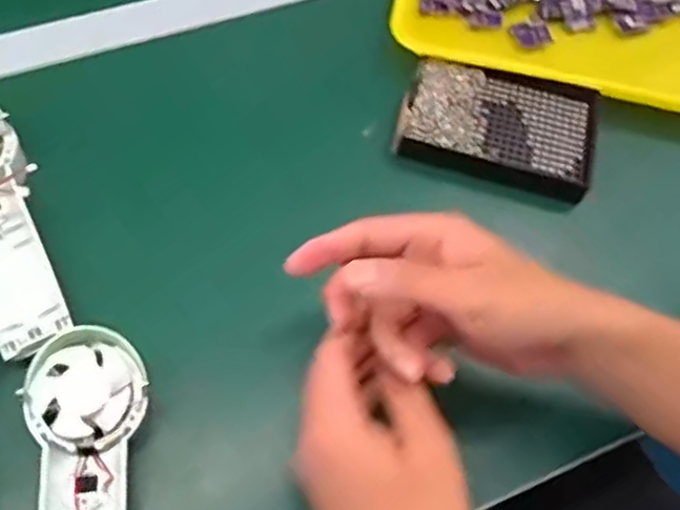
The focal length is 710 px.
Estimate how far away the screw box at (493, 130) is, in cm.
52.2
